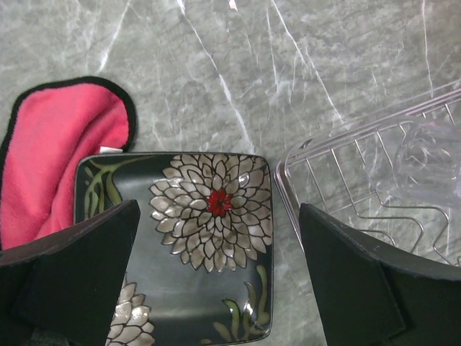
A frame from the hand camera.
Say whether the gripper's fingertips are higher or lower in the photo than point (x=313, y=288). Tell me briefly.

The gripper's fingertips are higher in the photo.

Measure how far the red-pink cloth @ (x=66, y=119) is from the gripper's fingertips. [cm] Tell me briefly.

Close to 20.3 cm.

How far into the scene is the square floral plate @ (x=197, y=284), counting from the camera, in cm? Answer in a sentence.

Its depth is about 29.4 cm.

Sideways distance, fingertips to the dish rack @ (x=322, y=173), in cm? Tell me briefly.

Around 11.1 cm to the right.

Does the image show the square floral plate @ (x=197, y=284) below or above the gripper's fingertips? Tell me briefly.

In the image, the square floral plate @ (x=197, y=284) is below the gripper's fingertips.

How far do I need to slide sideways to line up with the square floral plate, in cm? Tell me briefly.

2.8 cm to the left, more or less.

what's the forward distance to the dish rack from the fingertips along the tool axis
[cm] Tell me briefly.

Still 12.9 cm.

